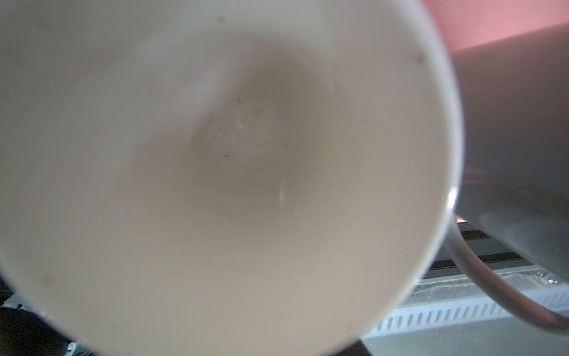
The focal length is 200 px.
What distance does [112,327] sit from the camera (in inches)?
2.34

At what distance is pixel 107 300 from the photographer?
64mm

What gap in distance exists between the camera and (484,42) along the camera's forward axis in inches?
5.07

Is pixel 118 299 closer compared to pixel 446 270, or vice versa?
pixel 118 299

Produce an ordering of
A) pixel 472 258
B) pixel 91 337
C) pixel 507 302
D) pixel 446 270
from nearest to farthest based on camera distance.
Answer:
pixel 91 337
pixel 507 302
pixel 472 258
pixel 446 270

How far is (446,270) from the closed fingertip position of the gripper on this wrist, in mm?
194

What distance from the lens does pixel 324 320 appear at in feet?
0.223

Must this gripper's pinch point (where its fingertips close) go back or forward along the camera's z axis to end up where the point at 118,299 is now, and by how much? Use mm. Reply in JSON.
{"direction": "back", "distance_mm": 28}

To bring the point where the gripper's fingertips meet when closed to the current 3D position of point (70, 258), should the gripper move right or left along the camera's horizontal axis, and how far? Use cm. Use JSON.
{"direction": "left", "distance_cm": 6.9}

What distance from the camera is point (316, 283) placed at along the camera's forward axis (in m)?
0.077

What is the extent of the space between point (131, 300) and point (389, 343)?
270 millimetres

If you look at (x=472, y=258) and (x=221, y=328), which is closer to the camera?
(x=221, y=328)

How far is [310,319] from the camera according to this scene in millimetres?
67

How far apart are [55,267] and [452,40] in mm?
218

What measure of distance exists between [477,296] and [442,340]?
0.067m

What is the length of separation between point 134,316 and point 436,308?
274mm

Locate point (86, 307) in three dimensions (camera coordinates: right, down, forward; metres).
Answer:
(-0.060, 0.037, 0.061)

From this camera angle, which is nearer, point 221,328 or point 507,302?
point 221,328

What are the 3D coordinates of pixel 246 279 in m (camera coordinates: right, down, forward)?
(-0.014, 0.038, 0.081)

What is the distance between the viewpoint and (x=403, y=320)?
214 millimetres

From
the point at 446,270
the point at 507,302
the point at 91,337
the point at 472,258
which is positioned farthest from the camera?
the point at 446,270

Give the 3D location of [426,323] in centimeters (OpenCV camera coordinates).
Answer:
(15.9, 14.9, 21.9)

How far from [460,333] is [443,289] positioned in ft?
0.269

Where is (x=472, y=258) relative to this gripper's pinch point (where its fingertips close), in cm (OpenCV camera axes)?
(11.5, -0.6, 2.5)

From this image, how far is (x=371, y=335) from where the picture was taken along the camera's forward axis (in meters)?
0.216

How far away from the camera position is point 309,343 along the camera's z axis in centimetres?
6.0
